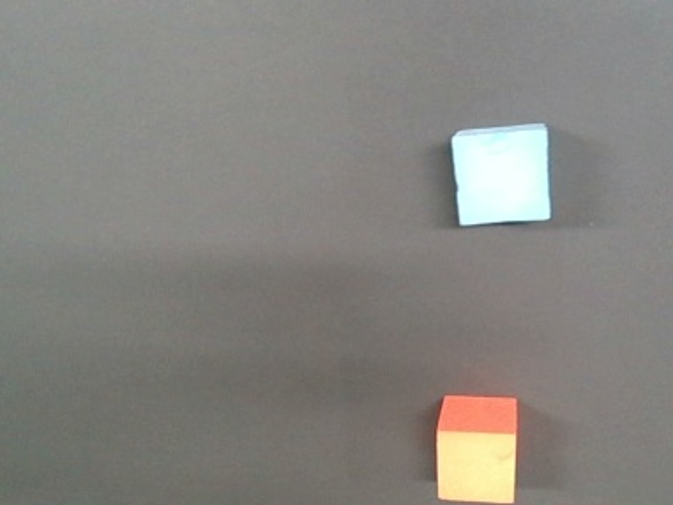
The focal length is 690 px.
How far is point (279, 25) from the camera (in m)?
0.492
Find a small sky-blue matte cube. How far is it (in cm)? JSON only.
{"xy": [499, 161], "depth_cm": 44.7}
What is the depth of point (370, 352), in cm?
57.0
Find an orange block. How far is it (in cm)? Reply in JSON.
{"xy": [476, 438], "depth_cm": 52.2}
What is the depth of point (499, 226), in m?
0.518
